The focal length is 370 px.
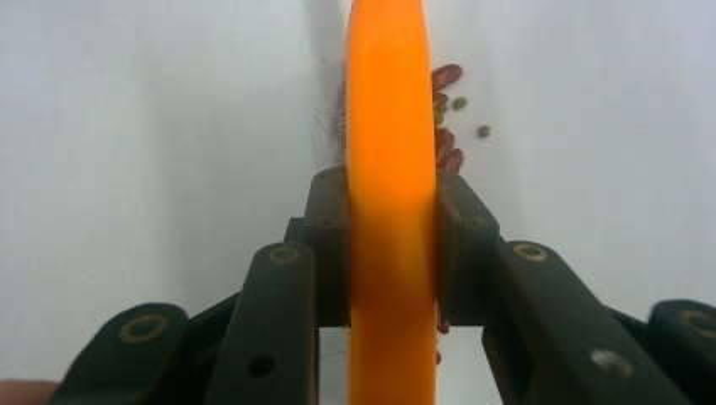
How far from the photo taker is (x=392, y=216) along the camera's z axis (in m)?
0.08

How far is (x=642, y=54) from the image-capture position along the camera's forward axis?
163 millimetres

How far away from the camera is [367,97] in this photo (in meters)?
0.08

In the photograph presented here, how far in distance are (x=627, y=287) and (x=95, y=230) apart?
0.755 feet

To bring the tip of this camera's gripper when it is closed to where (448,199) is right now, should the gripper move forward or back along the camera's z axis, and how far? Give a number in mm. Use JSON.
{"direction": "back", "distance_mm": 28}

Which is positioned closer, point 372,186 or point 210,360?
point 210,360

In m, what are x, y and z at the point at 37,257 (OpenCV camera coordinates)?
(-0.136, 0.023, 0.155)

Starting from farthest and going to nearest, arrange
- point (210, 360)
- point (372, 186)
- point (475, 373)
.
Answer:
1. point (475, 373)
2. point (372, 186)
3. point (210, 360)

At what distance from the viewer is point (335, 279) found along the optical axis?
0.08 m

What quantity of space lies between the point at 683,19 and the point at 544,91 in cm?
7.2

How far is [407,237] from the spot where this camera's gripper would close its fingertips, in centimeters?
2.8

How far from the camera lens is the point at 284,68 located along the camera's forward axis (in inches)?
6.32

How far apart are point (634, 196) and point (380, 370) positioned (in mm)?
146

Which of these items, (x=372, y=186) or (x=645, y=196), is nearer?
(x=372, y=186)

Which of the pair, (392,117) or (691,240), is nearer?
(392,117)

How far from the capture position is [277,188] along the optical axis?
15.8 centimetres

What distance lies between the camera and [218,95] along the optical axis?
16.0 centimetres

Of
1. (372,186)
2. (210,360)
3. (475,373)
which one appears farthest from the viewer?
(475,373)

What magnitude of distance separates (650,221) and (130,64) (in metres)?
0.24

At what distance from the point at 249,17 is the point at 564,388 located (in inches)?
6.81

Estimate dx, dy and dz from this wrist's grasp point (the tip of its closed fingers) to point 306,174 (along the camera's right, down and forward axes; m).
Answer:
(-0.031, -0.018, 0.046)

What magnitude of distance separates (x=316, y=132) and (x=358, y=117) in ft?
0.27

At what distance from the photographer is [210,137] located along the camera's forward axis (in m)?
0.16

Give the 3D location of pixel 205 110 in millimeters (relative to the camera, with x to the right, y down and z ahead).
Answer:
(-66, -40, 159)

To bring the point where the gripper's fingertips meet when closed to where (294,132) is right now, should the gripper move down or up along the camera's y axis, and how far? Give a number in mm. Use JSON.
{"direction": "up", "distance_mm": 37}

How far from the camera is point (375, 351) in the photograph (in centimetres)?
8.2

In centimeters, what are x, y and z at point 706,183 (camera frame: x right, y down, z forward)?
(15.4, -0.8, 16.1)
